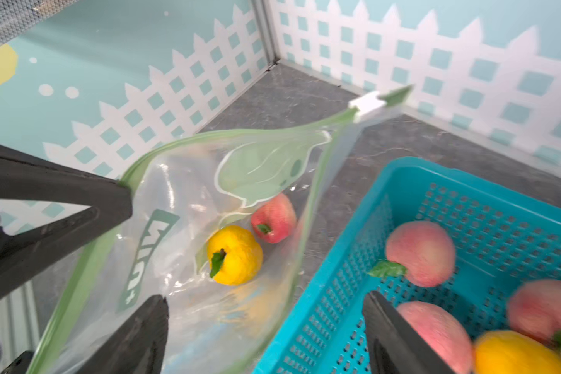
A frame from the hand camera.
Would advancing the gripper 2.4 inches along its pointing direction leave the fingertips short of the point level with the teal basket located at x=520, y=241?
yes

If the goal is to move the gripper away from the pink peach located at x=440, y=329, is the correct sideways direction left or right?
left

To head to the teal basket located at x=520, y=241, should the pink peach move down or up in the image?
up

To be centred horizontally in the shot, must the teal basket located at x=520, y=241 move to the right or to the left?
left

